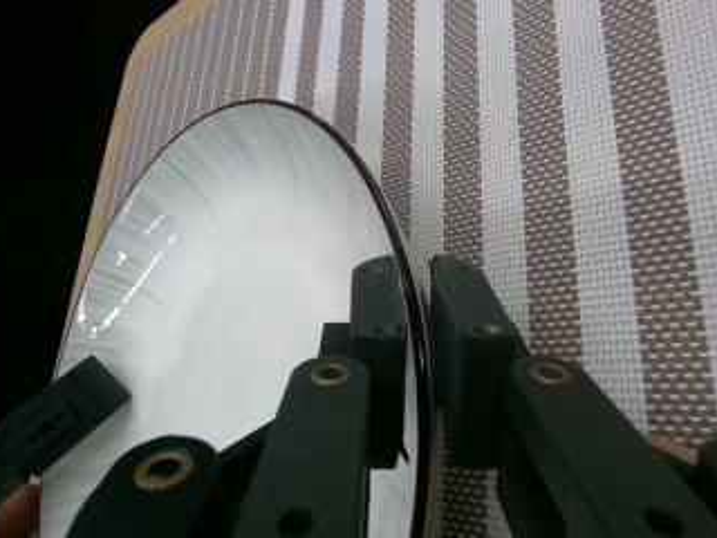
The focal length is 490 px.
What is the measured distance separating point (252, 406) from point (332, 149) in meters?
0.085

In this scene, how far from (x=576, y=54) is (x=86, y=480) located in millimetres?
214

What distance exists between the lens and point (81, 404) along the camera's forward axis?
0.598ft

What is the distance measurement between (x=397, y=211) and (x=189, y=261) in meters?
0.097

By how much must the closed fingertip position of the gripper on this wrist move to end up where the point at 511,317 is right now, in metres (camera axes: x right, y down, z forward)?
(0.024, 0.003, 0.002)

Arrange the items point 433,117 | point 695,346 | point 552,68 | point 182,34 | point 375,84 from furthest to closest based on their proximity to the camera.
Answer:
point 182,34 → point 375,84 → point 433,117 → point 552,68 → point 695,346

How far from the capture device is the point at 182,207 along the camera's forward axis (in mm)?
191

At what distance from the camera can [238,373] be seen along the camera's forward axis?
0.552ft

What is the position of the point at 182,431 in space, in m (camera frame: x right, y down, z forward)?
(-0.063, 0.059, 0.176)

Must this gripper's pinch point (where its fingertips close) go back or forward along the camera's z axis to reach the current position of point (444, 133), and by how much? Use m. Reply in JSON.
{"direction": "forward", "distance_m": 0.029}

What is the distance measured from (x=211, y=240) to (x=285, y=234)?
38 millimetres

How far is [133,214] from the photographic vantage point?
195 mm

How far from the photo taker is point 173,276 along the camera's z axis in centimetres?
19.9

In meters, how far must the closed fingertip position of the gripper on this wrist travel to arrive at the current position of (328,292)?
0.038

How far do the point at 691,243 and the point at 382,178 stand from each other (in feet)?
0.278

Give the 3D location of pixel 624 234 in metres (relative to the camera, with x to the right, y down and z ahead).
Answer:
(0.057, -0.007, 0.102)

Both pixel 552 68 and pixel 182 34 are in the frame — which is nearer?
pixel 552 68

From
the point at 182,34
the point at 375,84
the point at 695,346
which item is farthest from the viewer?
the point at 182,34

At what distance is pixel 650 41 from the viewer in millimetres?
109

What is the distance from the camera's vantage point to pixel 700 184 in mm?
96

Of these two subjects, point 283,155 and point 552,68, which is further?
point 283,155

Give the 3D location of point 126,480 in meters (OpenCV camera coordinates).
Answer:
(-0.026, 0.024, 0.056)

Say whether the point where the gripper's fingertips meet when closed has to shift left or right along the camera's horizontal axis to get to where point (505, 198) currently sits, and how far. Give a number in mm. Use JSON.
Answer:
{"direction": "right", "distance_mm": 25}

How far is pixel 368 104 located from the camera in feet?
0.544

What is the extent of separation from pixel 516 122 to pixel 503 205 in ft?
0.076

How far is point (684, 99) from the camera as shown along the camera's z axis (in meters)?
0.101

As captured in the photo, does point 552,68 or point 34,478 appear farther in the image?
point 34,478
